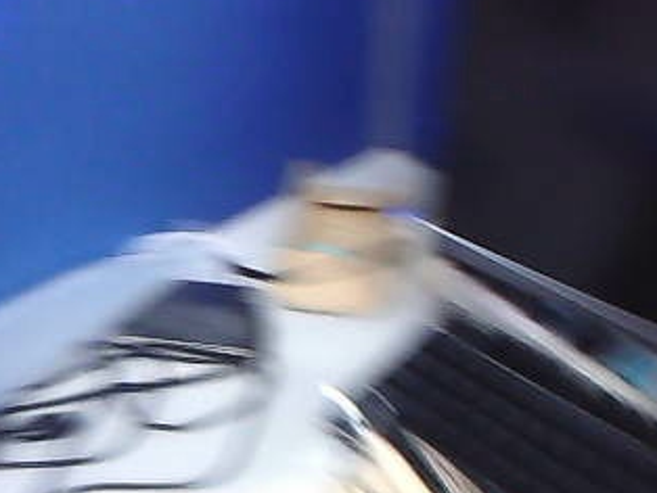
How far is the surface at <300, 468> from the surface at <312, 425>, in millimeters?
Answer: approx. 41 millimeters
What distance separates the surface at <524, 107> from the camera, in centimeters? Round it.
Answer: approx. 51 centimeters
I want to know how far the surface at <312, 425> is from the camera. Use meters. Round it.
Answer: approx. 0.67 meters
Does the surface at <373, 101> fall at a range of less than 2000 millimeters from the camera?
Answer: yep
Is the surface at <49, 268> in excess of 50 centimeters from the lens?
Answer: yep
